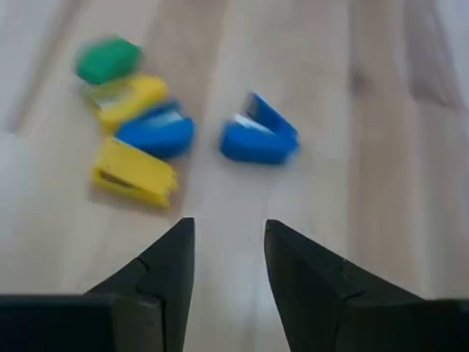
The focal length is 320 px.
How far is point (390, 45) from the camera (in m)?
0.226
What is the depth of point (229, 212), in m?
0.162
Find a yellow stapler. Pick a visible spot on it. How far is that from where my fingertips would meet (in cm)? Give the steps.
Where the fingertips would meet: at (231, 231), depth ≈ 10.9 cm
Yellow stapler: at (129, 172), depth ≈ 14.5 cm
Forward = object depth - fingertip depth = 14.5 - 10.9 = 3.6 cm
Right of the fingertips ≈ -4.3 cm
Down from the fingertips ≈ -2.1 cm
Total distance = √(forward² + right² + down²) = √(3.6² + (-4.3)² + (-2.1)²) = 6.0 cm
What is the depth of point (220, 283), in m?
0.148
